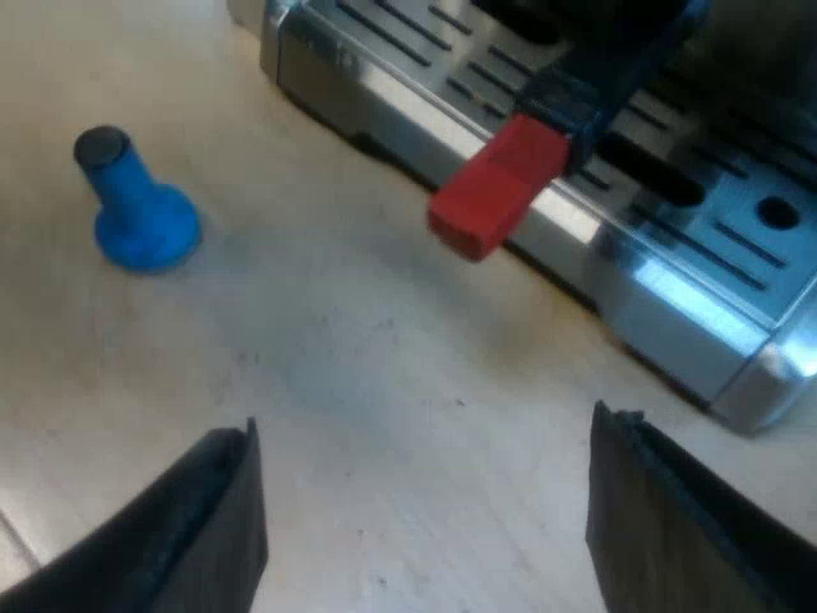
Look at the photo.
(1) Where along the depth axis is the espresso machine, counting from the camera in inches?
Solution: 12.8
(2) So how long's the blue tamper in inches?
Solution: 2.9
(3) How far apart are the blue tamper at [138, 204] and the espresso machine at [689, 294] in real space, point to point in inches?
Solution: 9.8
